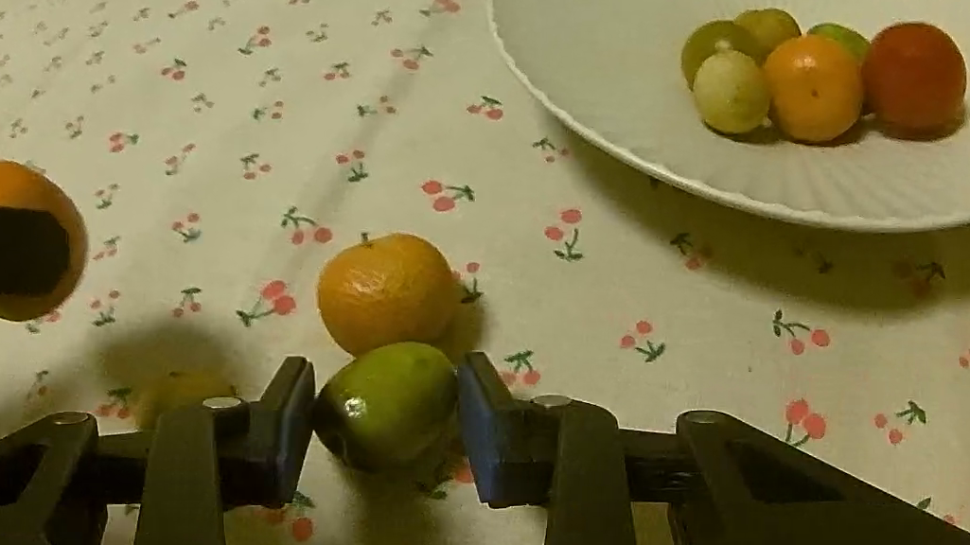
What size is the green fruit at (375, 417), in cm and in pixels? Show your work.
Real size ≈ 3.0 cm
Endpoints: (332, 452), (448, 359)
Size in the image = √((448 − 332)² + (452 − 359)²) = 149 px
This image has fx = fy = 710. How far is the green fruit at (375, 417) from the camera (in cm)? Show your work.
Depth = focal length × real size ÷ size in the image = 710 × 3.0 ÷ 149 = 14.3 cm
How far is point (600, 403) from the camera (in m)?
0.17
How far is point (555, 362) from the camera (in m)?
0.18
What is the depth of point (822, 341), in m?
0.16
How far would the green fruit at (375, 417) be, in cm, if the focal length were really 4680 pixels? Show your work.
Depth = focal length × real size ÷ size in the image = 4680 × 3.0 ÷ 149 = 94.2 cm
